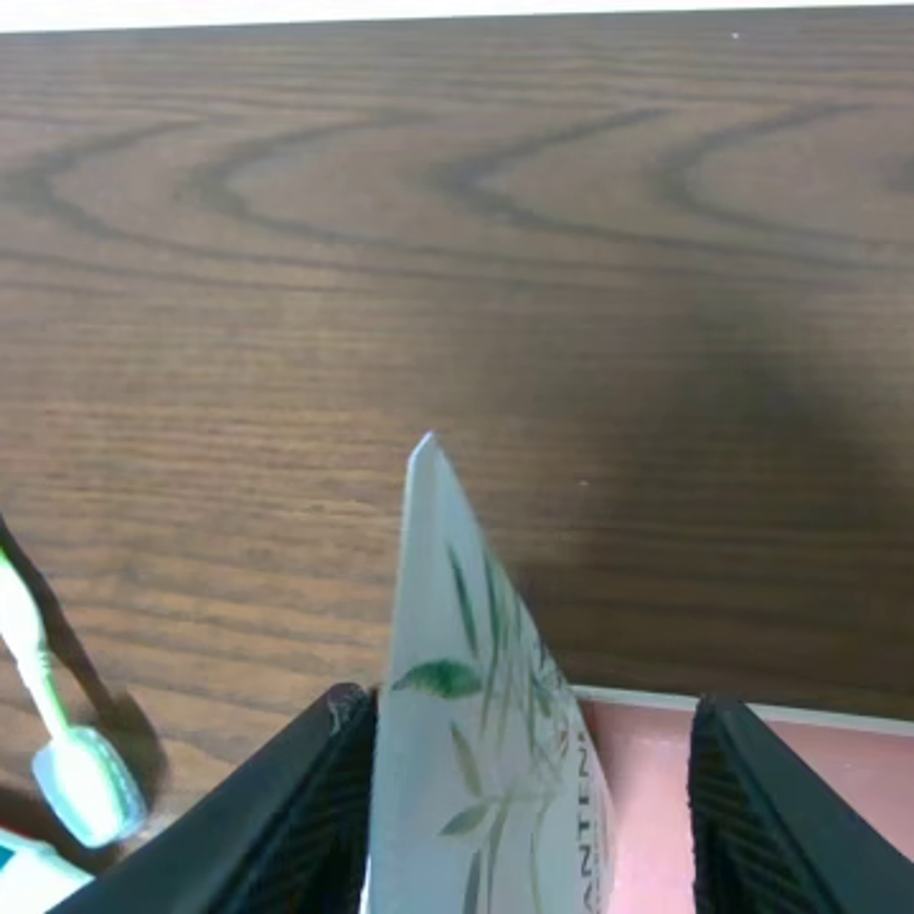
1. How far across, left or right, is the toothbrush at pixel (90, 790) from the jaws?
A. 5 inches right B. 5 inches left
B
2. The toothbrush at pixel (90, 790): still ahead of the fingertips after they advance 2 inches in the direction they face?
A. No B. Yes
B
